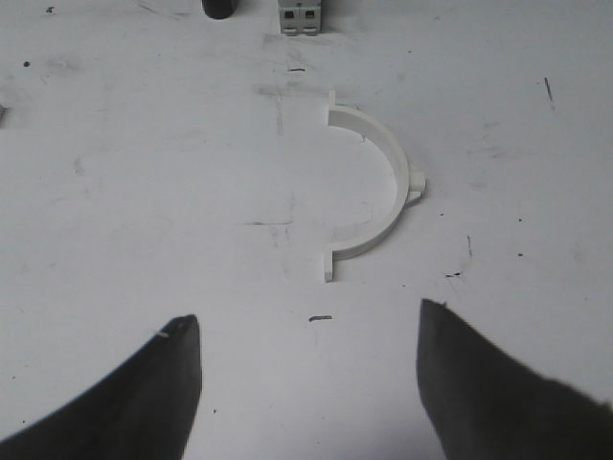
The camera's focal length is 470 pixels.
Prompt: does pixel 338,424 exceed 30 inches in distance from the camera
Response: no

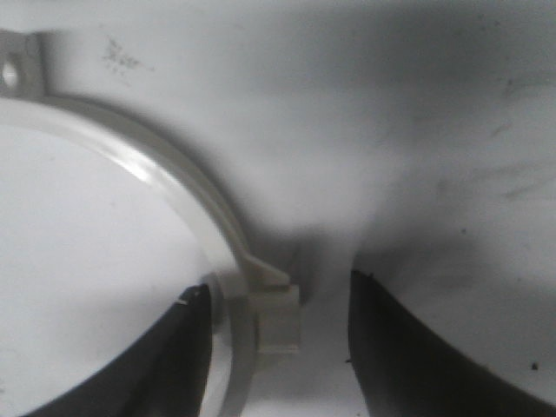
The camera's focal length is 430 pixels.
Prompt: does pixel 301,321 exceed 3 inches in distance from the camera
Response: yes

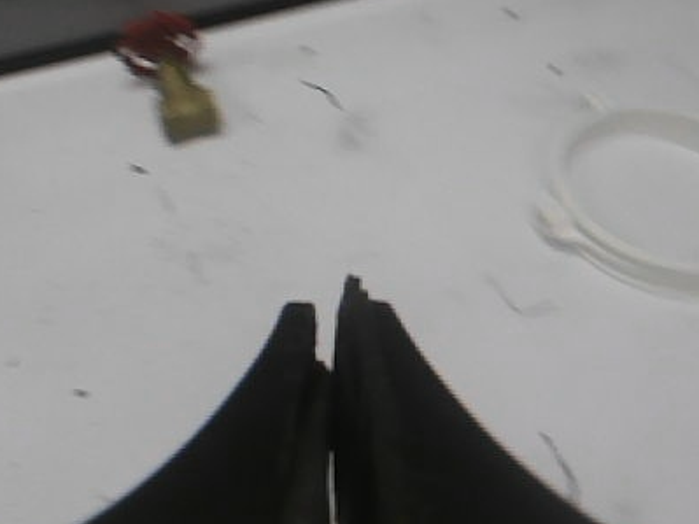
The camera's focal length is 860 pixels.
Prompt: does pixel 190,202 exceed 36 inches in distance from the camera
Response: no

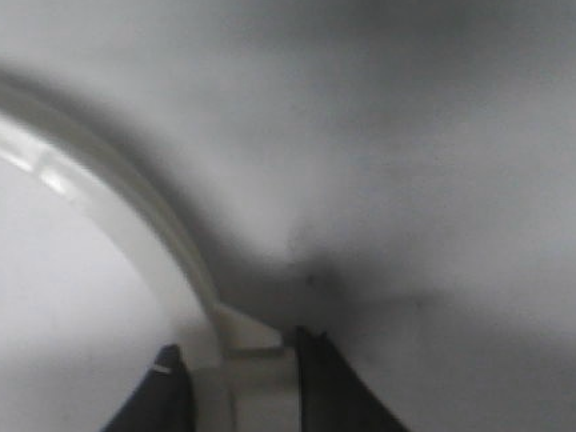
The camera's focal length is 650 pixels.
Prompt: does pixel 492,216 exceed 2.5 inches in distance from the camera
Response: yes

